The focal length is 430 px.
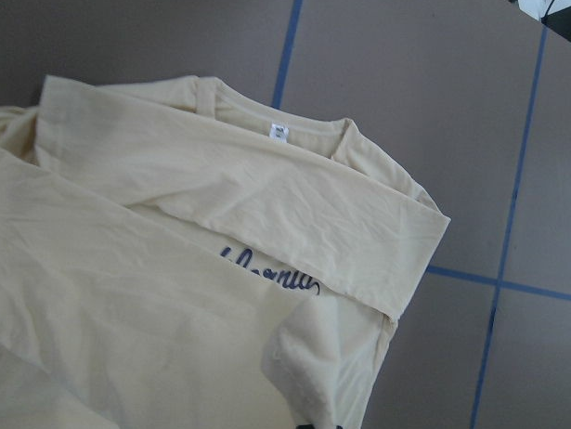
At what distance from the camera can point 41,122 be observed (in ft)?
1.16

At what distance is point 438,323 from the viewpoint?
1.860 ft

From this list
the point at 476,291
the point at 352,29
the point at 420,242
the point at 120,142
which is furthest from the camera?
the point at 476,291

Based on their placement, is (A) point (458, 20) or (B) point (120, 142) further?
(A) point (458, 20)

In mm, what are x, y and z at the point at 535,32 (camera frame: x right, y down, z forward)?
(375, -274, 646)

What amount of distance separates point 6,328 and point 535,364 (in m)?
0.70

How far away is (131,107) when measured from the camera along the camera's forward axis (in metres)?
0.39

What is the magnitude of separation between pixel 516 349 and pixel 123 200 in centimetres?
59.2

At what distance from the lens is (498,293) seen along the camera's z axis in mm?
619

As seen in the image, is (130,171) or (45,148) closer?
(45,148)

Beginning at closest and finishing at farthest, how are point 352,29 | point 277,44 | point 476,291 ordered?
1. point 277,44
2. point 352,29
3. point 476,291

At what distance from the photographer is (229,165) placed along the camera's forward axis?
0.43m

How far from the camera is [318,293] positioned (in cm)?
48.4

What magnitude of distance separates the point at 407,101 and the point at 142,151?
1.073 feet

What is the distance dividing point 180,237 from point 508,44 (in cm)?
54.0

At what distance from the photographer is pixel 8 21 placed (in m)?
0.35

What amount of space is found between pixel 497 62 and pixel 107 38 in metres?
0.51

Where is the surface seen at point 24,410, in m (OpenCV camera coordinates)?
(-0.212, 0.160, 0.349)

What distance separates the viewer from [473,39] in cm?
58.6

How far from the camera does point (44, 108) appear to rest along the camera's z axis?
1.165 feet

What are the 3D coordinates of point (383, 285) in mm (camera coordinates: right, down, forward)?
(118, 85, 517)

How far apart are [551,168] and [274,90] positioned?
0.48m

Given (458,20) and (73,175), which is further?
(458,20)
